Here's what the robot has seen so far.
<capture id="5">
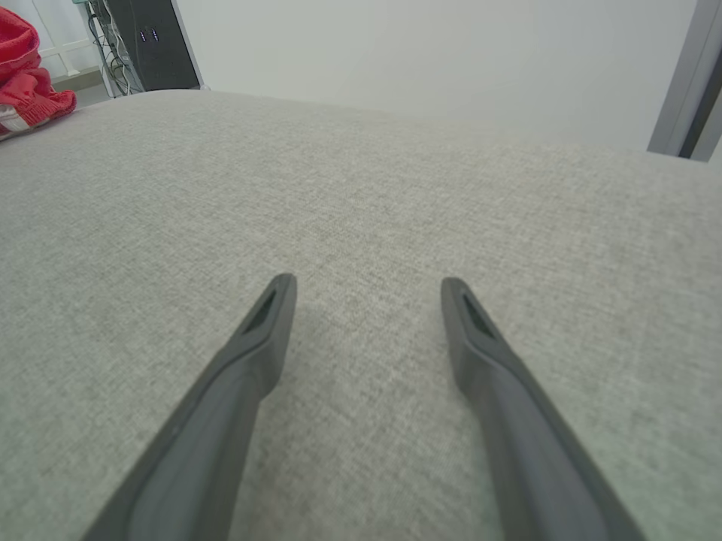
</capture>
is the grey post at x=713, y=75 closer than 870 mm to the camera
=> yes
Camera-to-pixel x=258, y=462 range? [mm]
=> Somewhere near 82 mm.
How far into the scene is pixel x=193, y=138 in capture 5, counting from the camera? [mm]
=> It's about 259 mm away.
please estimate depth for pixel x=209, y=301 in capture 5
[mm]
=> That's 124 mm.
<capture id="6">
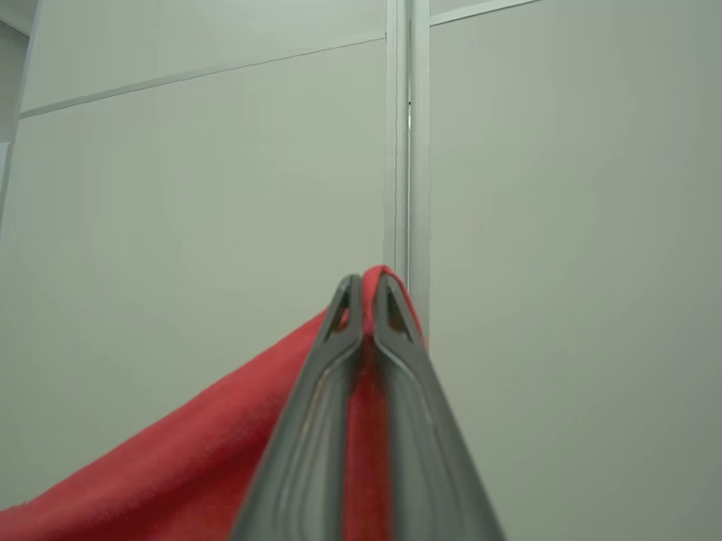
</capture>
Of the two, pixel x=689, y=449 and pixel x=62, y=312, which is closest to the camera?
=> Pretty sure it's pixel x=689, y=449.
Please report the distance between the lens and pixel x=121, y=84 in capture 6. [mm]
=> About 798 mm.
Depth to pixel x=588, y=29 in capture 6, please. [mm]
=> It's roughly 505 mm from the lens.
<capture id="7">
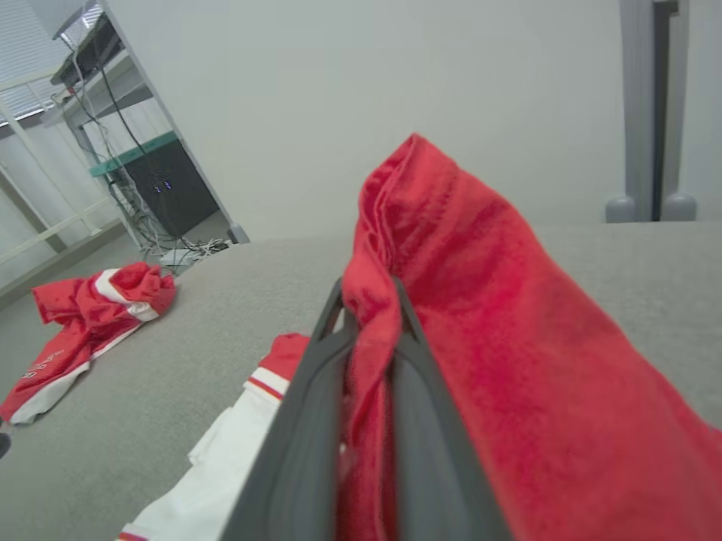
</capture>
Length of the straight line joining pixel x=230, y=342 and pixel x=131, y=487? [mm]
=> Best guess: 132 mm.
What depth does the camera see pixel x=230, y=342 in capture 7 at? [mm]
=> Maybe 342 mm.
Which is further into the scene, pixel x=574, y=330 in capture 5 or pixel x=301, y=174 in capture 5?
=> Pixel x=301, y=174 in capture 5 sits farther back.
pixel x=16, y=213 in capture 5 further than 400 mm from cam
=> no
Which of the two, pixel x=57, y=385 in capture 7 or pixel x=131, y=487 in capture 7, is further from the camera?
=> Pixel x=57, y=385 in capture 7 sits farther back.
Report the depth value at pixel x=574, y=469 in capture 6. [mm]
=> About 467 mm.
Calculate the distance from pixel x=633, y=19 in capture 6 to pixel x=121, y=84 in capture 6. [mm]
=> My estimate is 961 mm.
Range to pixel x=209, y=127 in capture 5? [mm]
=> Around 281 mm.
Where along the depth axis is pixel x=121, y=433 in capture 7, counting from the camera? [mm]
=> I'd say 285 mm.
